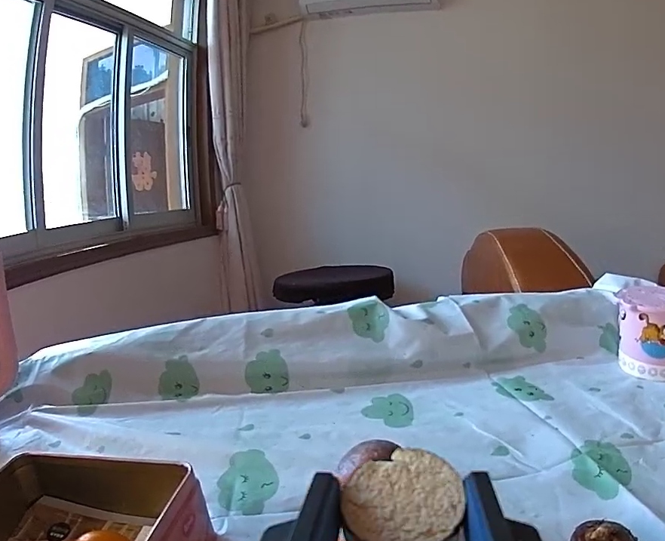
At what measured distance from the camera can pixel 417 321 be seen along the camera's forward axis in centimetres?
47.8

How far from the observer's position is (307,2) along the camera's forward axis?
241.0 cm

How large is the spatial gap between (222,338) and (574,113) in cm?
251.5

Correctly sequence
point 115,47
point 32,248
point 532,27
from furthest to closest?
point 532,27
point 115,47
point 32,248

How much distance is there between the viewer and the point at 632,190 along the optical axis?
2.242 meters

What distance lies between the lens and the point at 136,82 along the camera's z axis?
1.920m

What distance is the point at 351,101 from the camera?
8.352 ft

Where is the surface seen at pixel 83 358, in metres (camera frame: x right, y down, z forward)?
(-0.275, 0.080, 0.446)

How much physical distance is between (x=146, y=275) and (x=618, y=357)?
5.838 feet

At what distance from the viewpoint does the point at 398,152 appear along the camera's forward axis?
2.526 meters

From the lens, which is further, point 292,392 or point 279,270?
point 279,270

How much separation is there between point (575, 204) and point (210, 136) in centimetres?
203.3

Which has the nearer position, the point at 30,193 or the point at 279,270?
the point at 30,193

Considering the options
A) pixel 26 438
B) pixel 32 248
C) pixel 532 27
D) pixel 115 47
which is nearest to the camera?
pixel 26 438

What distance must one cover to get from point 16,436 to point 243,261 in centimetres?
208.6

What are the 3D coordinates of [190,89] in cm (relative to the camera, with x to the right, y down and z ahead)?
(-77.3, -99.2, 227.1)

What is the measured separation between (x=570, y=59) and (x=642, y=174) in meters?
0.791

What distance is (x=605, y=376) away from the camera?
15.81 inches

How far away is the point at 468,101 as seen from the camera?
7.879 feet

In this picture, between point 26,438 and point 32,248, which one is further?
point 32,248

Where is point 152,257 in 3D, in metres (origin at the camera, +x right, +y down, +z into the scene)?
(-0.777, -0.083, 1.897)

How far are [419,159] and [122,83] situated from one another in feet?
5.226

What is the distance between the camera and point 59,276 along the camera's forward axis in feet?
4.415
